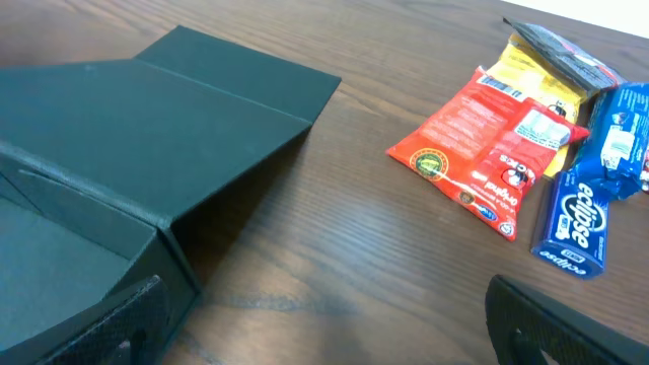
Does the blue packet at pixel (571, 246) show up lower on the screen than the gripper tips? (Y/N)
N.

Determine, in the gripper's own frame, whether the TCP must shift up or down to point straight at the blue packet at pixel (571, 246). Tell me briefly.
It's down.

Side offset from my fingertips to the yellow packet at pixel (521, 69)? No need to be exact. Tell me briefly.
Maybe 195 mm right.

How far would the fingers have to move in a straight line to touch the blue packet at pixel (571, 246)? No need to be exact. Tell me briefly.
204 mm away.

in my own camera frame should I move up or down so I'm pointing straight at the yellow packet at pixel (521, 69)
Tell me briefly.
Camera frame says up.

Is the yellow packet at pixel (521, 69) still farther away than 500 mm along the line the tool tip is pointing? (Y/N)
N

